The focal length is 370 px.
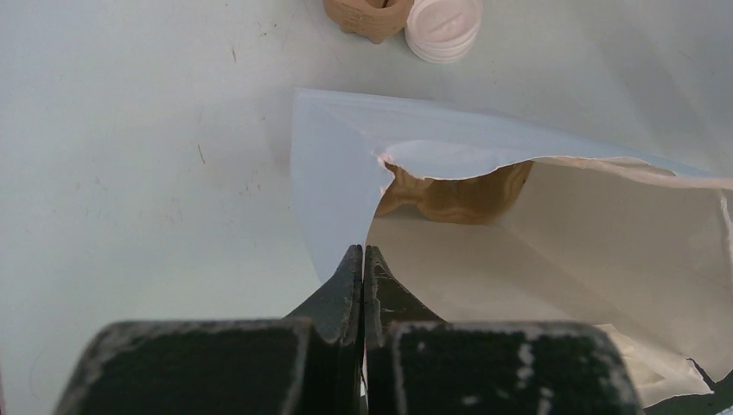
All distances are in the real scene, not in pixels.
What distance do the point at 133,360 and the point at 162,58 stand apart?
54.0 cm

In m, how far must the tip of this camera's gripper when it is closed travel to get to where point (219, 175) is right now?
0.336

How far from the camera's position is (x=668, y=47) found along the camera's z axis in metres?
0.508

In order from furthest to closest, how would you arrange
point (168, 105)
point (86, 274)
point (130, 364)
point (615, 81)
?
1. point (615, 81)
2. point (168, 105)
3. point (86, 274)
4. point (130, 364)

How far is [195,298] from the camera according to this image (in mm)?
397

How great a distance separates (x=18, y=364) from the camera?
1.225 feet

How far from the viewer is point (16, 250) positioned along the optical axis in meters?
0.401

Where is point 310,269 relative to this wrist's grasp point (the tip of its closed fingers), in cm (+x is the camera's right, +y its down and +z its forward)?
(-6.2, 4.9, 26.2)

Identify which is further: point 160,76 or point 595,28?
point 595,28

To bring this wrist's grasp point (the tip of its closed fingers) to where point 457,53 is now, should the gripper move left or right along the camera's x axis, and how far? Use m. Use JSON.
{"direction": "right", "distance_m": 0.113}

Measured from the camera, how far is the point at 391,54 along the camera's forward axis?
0.485m

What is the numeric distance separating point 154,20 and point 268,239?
13.19 inches

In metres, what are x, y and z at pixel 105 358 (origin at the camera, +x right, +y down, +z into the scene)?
(-0.023, 0.013, 0.032)

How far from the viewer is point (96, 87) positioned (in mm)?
454

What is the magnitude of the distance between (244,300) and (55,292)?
0.200 metres

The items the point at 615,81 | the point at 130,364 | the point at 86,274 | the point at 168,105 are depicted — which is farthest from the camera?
the point at 615,81

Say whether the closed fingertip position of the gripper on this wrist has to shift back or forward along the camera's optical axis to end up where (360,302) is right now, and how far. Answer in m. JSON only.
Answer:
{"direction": "back", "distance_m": 0.057}

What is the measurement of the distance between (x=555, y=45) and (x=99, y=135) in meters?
0.593

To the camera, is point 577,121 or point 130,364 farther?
point 577,121

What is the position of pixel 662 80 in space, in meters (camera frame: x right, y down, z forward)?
(0.395, -0.172, 0.494)

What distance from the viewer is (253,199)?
1.403 feet

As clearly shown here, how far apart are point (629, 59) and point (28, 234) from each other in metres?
0.774

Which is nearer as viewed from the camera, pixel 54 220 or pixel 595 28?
pixel 54 220

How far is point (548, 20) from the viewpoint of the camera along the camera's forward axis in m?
0.511

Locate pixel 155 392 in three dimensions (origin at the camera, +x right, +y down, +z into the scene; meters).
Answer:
(-0.017, 0.015, 0.030)

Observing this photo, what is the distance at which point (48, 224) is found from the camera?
0.410m

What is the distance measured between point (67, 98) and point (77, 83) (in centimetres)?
2.2
